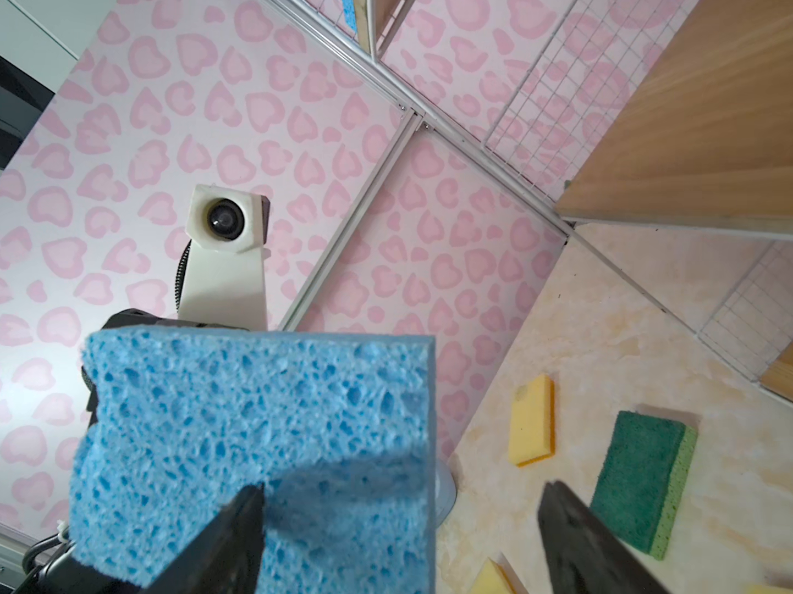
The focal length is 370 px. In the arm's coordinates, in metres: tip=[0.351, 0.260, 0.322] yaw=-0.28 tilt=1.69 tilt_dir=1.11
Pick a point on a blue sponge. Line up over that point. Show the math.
Blue sponge: pixel (224, 409)
Spot straight below the gripper: (395, 504)
Gap right in the image: about -0.010 m
Gap up in the image: about 0.010 m
Image right, in the arm's axes = (cos(yaw), sin(yaw)) = (cos(-0.28), sin(-0.28)) = (0.961, -0.276)
Image up, in the arm's axes = (-sin(yaw), cos(yaw)) = (0.276, 0.961)
Move = gap right * image right + gap up * image up = -0.010 * (0.961, -0.276) + 0.010 * (0.276, 0.961) = (-0.007, 0.012) m
Goal = tip + move = (0.351, 0.260) + (-0.007, 0.012) = (0.344, 0.272) m
Length of the move = sqrt((-0.007)^2 + 0.012^2) = 0.014 m
Lined up to begin with (within 0.02 m)? 0.014 < 0.02, so yes
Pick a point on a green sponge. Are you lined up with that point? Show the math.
Green sponge: pixel (653, 444)
Spot straight below the gripper: (395, 504)
Gap right in the image: about 0.017 m
Gap up in the image: about 0.230 m
Image right, in the arm's axes = (cos(yaw), sin(yaw)) = (cos(-0.28), sin(-0.28)) = (0.961, -0.276)
Image up, in the arm's axes = (-sin(yaw), cos(yaw)) = (0.276, 0.961)
Move = gap right * image right + gap up * image up = 0.017 * (0.961, -0.276) + 0.230 * (0.276, 0.961) = (0.080, 0.216) m
Goal = tip + move = (0.351, 0.260) + (0.080, 0.216) = (0.431, 0.476) m
Length of the move = sqrt(0.080^2 + 0.216^2) = 0.230 m
Lined up (within 0.02 m)? 0.230 >= 0.02, so no
